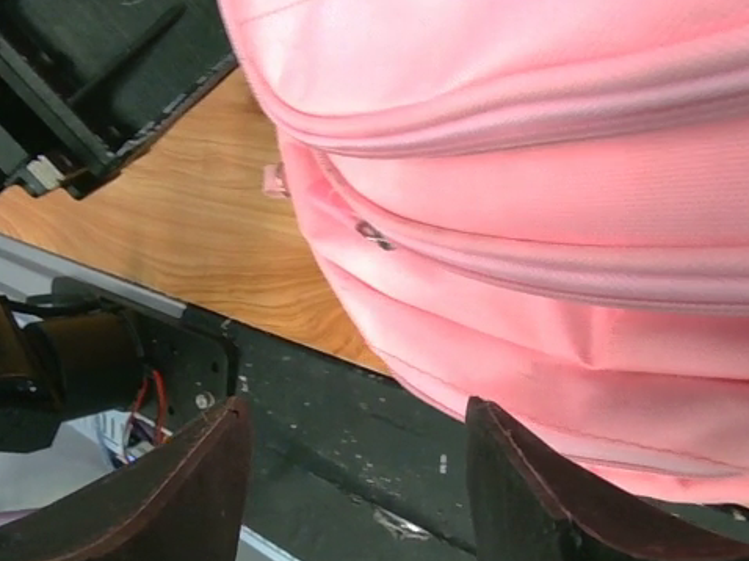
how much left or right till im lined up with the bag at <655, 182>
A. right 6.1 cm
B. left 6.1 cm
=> A
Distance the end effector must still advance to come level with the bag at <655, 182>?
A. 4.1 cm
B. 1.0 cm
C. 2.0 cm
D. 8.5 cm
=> C
